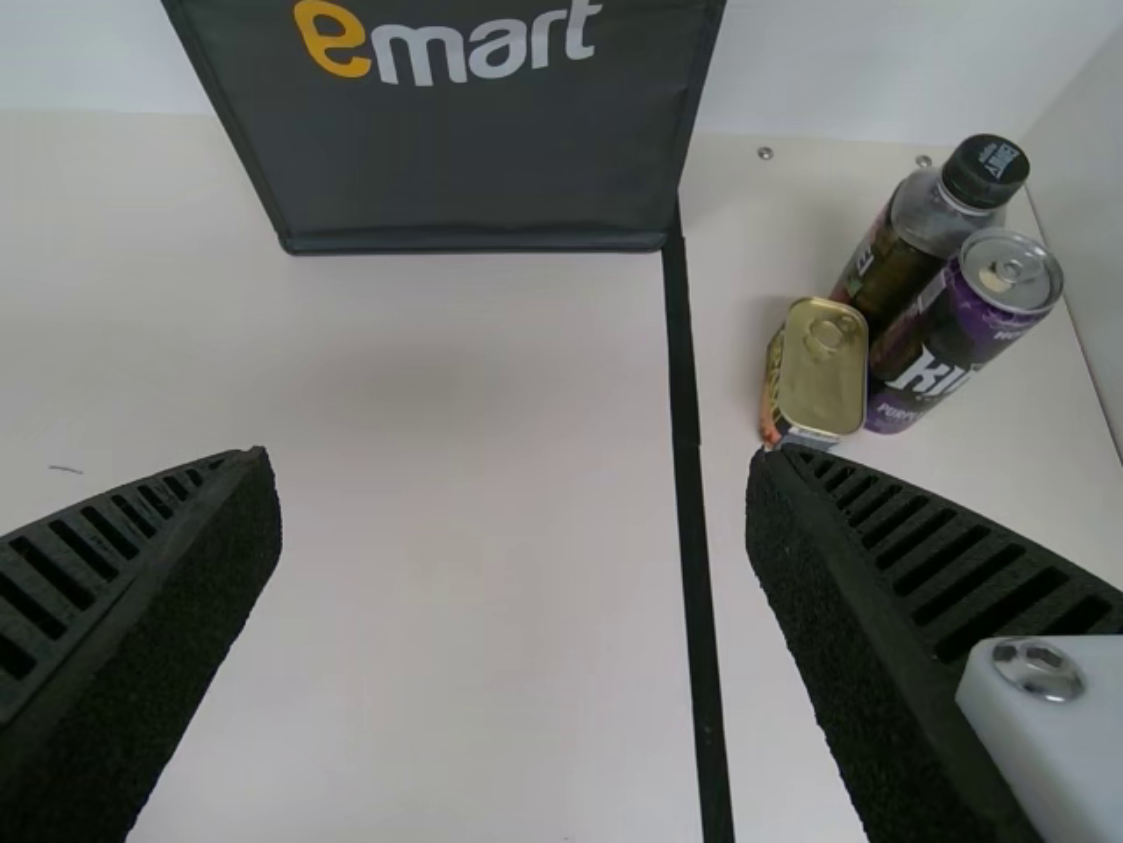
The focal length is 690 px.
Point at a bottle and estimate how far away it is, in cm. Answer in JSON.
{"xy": [957, 201], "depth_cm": 38.4}
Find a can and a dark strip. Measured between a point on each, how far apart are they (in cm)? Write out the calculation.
Can: at (1004, 281), depth: about 35.5 cm
Dark strip: at (679, 341), depth: about 50.5 cm
Offset in the image plane: about 14.5 cm
Depth offset = 50.5 - 35.5 = 15.0 cm
Straight-line distance = sqrt(offset in the image plane^2 + depth offset^2) = sqrt(14.5^2 + 15.0^2) = 20.9 cm
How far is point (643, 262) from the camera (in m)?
0.534
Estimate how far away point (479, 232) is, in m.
0.508
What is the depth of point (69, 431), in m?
0.453
